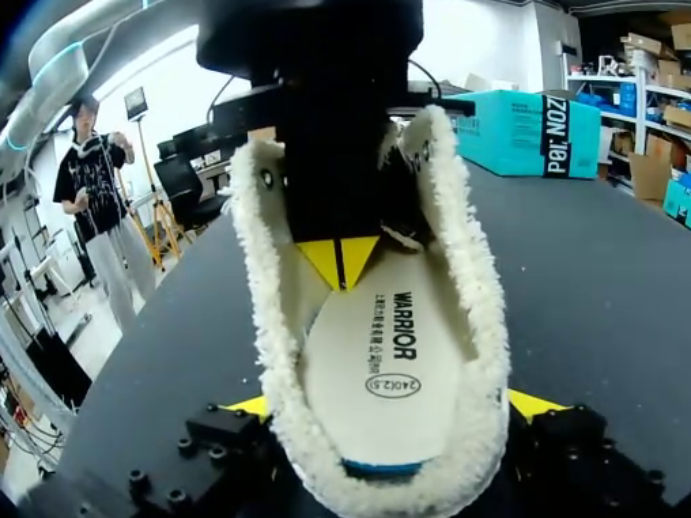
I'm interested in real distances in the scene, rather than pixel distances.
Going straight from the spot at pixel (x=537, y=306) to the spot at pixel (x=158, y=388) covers 0.234 metres.
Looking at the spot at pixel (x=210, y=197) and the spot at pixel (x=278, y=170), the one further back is the spot at pixel (x=210, y=197).
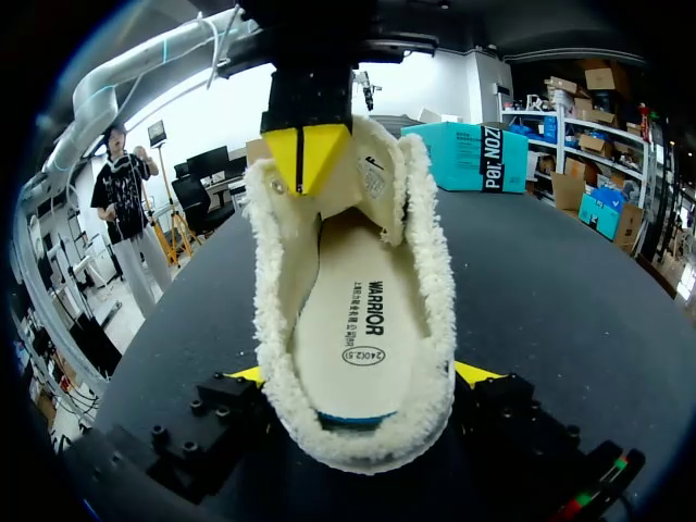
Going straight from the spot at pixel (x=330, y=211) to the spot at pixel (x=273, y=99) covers 0.083 metres.
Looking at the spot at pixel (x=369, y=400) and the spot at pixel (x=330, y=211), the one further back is the spot at pixel (x=330, y=211).
